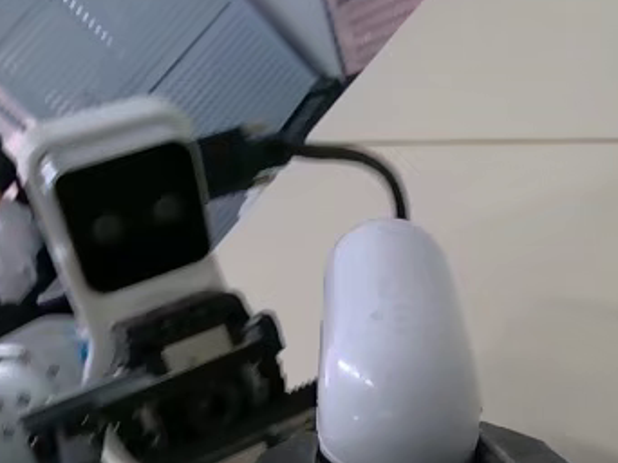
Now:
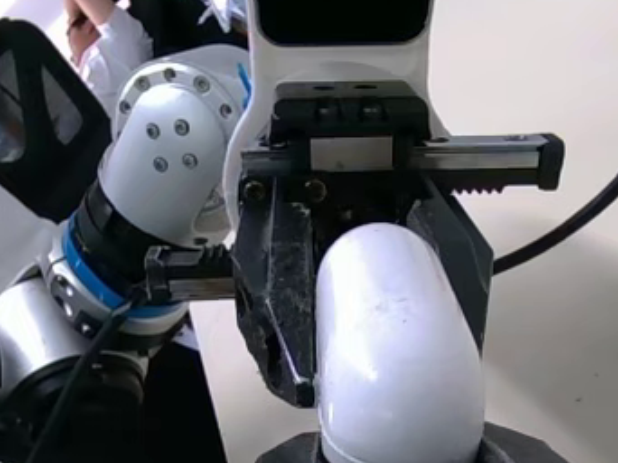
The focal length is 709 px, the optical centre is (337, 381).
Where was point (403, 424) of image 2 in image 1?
moved
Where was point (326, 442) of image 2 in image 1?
on the gripper
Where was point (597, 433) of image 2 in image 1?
out of view
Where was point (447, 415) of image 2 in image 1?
moved
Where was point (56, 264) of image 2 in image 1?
out of view
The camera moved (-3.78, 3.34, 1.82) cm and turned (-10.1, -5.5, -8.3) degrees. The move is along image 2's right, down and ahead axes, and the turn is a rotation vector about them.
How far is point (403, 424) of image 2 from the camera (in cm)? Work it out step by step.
Match in image 1: it moved, so can't triangulate
Depth ~ 8.2 cm
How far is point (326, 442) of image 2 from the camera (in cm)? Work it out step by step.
Match in image 1: it moves with the camera, so can't triangulate
Depth ~ 8.8 cm
